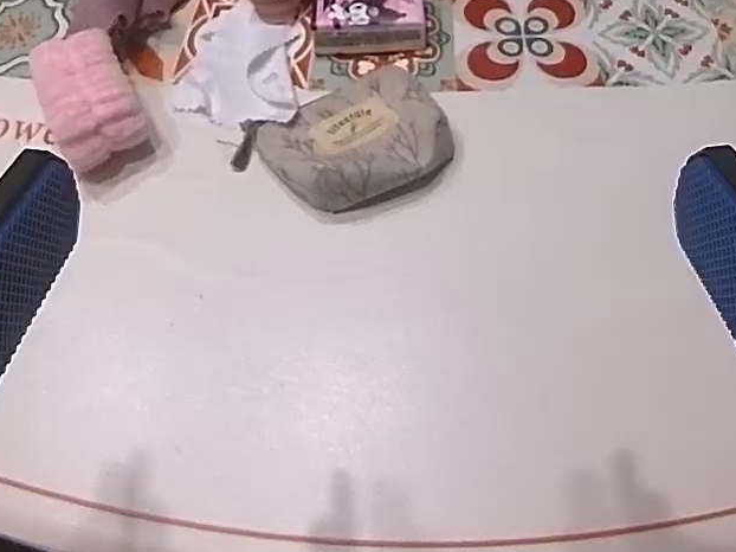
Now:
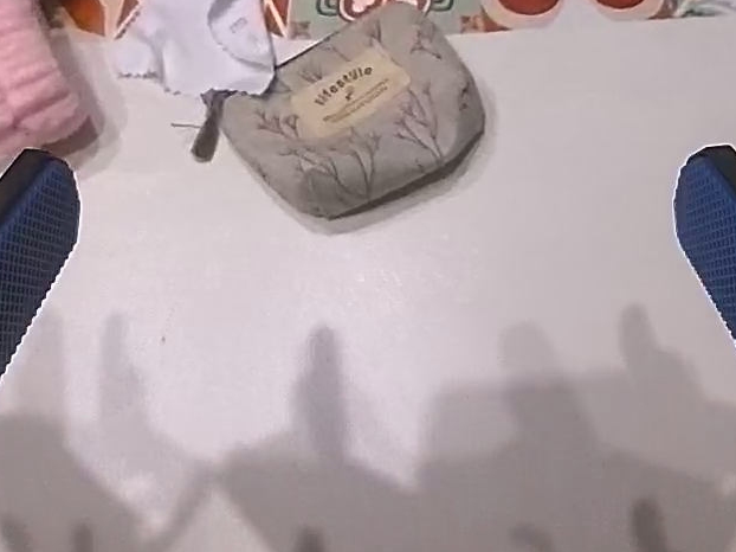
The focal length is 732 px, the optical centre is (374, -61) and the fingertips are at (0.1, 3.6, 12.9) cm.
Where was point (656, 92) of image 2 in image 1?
[591, 136]
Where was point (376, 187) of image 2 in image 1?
[371, 188]
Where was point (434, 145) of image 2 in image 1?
[415, 160]
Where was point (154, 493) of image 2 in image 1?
[195, 420]
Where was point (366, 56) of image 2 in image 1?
[367, 102]
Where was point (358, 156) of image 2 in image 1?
[358, 164]
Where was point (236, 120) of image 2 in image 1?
[266, 141]
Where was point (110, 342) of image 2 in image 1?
[162, 302]
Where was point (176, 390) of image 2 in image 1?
[214, 339]
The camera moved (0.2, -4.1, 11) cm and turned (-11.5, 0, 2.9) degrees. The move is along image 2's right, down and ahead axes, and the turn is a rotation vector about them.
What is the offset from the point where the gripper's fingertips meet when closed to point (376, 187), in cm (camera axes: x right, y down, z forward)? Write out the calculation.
Match in image 1: (371, 188)
Lens distortion: small
Corrected for the turn = (371, 188) rotated by (11.5, 0, -2.9) degrees = (380, 32)
Parallax in y = 32 - 187 = -155 px
Pixels from centre = 32 - (-61) = 93 px
Depth = (focal length * move down - pixels from centre * move ahead) / parallax = (732 * (-4.1) - 93 * 11) / (-155) = (-3001.2 - 1023) / (-155) = -4024.2 / (-155) = 26.0 cm
Right of the camera ~ 0.1 cm
Down from the camera ~ 9.1 cm
From the fingertips = (right, down, depth) - fingertips = (0.1, 9.1, 26.0) - (0.1, 3.6, 12.9) = (0.0, 5.5, 13.1) cm
Would closing now pinch that exact spot? no
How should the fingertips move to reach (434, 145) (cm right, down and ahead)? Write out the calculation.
Match in image 1: (415, 160)
Lens distortion: small
Corrected for the turn = (415, 160) rotated by (11.5, 0, -2.9) degrees = (420, 5)
Parallax in y = 5 - 145 = -140 px
Pixels from centre = 5 - (-61) = 66 px
Depth = (focal length * move down - pixels from centre * move ahead) / parallax = (732 * (-4.1) - 66 * 11) / (-140) = (-3001.2 - 726) / (-140) = -3727.2 / (-140) = 26.6 cm
Right of the camera ~ 2.2 cm
Down from the camera ~ 7.7 cm
From the fingertips = (right, down, depth) - fingertips = (2.2, 7.7, 26.6) - (0.1, 3.6, 12.9) = (2.1, 4.1, 13.7) cm
Would closing now pinch that exact spot? no
